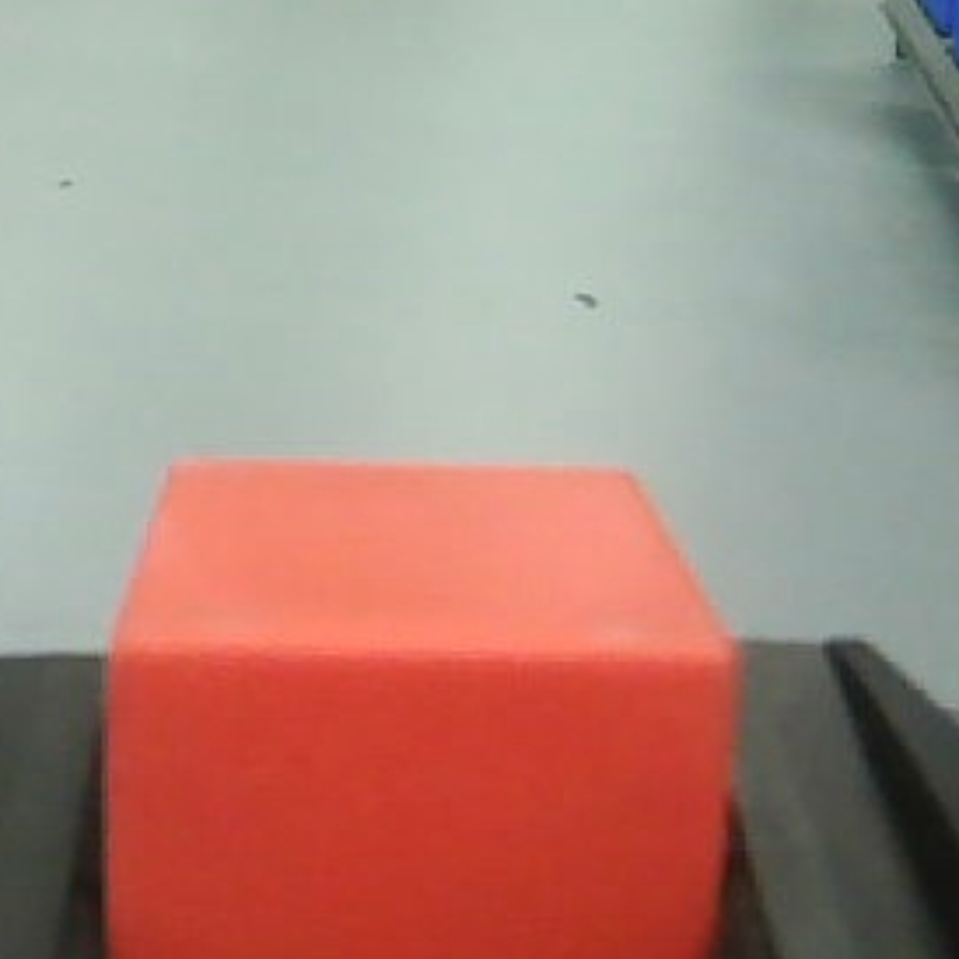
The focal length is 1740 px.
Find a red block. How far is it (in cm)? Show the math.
Position in the image: (421, 705)
Endpoints: (110, 829), (726, 829)
Span in pixels = 726 - 110 = 616 px
True span: about 3.3 cm
Depth = focal length * true span / span in pixels = 1740 * 3.3 / 616 = 9.3 cm
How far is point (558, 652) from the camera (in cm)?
8.9
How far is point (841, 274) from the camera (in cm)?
222.3
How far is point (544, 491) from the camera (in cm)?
10.9
